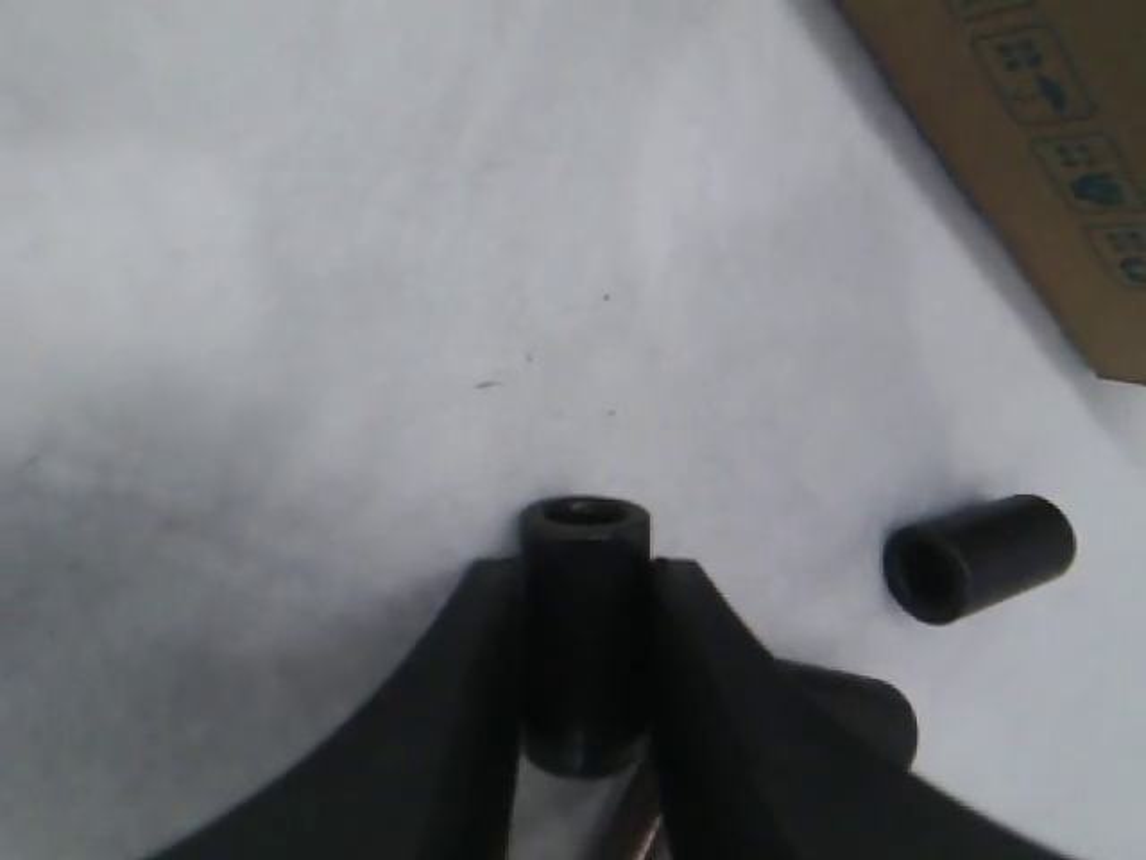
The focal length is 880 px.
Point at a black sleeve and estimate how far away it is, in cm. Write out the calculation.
Pixel: (588, 638)
Edges: (585, 497), (585, 778)
Size in pixels = 778 − 497 = 281 px
Physical size ≈ 3.5 cm
Depth = focal length × physical size / size in pixels = 880 × 3.5 / 281 = 11.0 cm
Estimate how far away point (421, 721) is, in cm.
7.8
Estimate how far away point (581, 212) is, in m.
0.123
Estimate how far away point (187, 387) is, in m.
0.100
